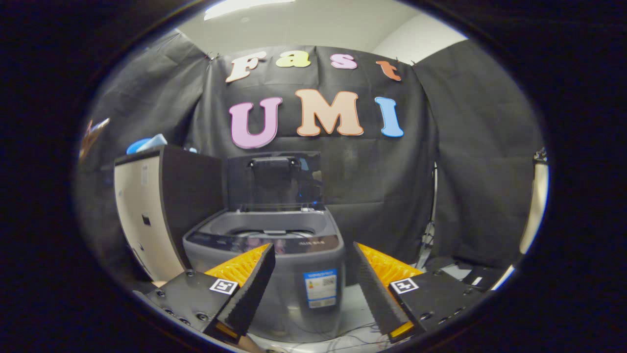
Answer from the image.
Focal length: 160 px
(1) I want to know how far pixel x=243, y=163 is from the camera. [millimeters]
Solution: 534 millimeters
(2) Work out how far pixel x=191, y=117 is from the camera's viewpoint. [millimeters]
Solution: 663 millimeters
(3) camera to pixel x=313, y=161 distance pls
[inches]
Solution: 22.0 inches
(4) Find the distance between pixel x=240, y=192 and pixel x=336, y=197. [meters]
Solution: 0.444 meters
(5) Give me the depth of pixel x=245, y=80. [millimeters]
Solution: 697 millimeters
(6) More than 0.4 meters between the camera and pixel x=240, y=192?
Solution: yes
